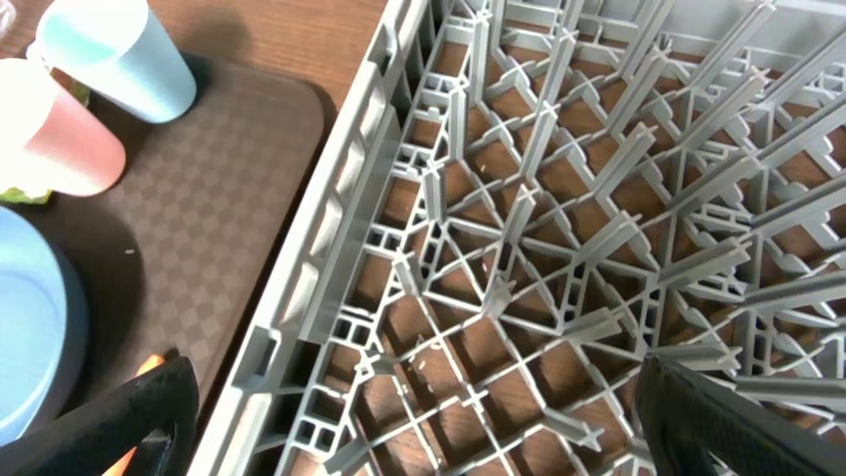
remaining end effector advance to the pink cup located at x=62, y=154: 21.2 cm
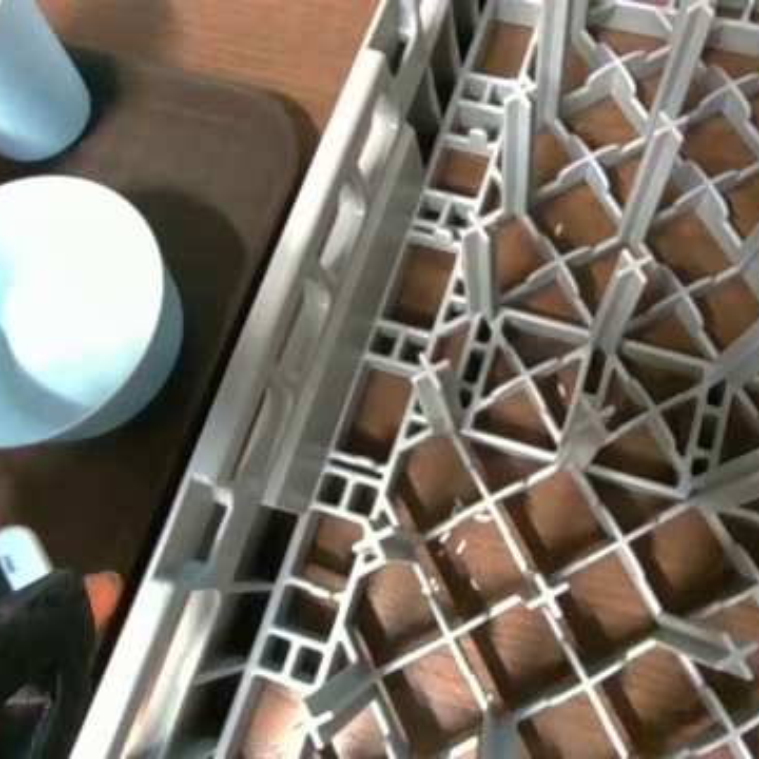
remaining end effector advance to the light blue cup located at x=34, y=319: 23.6 cm
